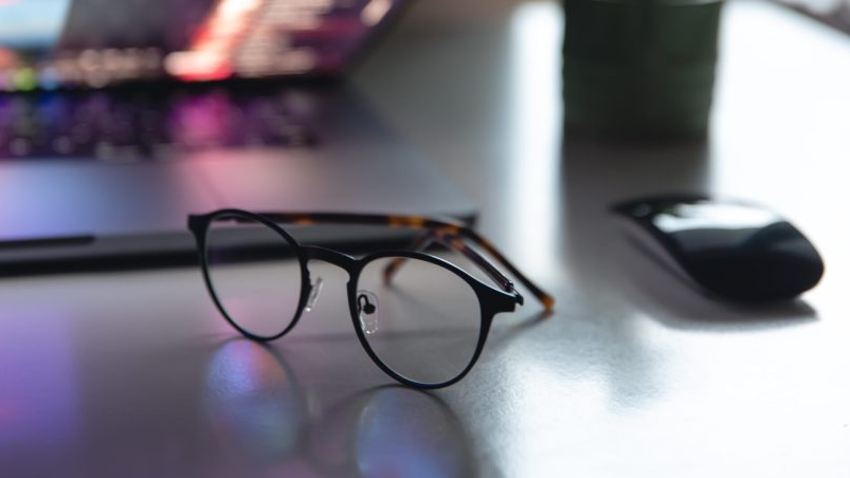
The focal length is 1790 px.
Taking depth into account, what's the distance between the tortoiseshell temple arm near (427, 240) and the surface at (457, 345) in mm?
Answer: Approximately 79 millimetres.
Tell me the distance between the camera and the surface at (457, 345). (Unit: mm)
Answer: Approximately 744 millimetres.
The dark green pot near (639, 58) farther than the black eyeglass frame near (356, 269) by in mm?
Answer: Approximately 250 millimetres.
